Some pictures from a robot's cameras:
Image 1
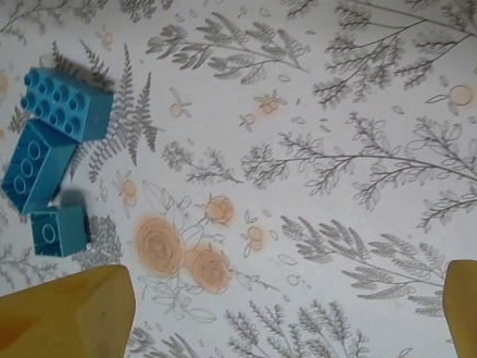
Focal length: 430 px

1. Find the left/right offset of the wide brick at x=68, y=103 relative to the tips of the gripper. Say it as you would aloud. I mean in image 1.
fourteen centimetres left
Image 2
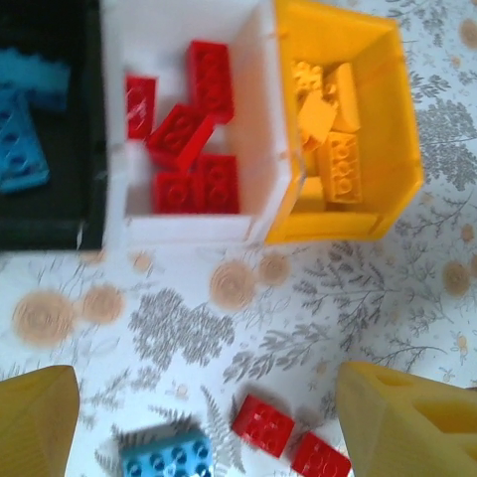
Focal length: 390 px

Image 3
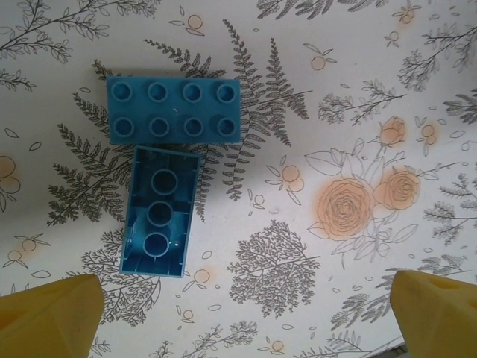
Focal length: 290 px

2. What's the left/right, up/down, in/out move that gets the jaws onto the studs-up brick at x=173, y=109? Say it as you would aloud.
three centimetres left / four centimetres up / seven centimetres forward
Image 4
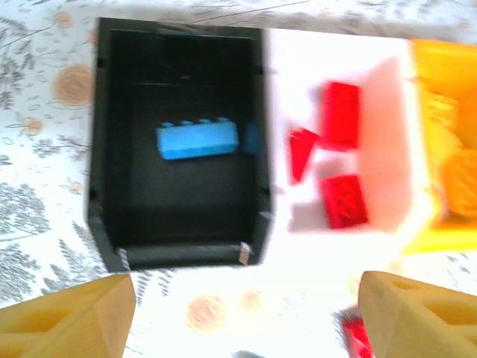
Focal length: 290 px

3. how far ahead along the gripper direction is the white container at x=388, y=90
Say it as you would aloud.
eighteen centimetres
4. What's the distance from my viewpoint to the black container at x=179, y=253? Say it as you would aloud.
twenty-two centimetres
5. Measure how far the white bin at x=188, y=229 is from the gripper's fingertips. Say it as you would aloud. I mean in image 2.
eighteen centimetres
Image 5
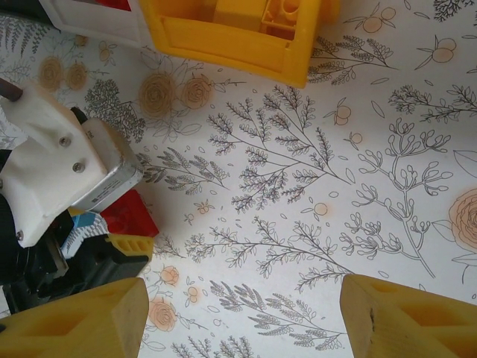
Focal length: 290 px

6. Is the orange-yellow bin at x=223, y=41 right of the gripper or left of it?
left
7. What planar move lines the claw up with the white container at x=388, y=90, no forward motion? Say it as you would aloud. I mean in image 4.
twelve centimetres right / three centimetres up
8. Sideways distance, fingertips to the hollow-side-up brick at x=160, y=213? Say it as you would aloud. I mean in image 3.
four centimetres left
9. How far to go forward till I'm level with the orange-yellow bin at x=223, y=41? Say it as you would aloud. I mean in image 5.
fourteen centimetres
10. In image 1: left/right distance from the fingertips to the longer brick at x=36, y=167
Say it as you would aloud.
seventeen centimetres left
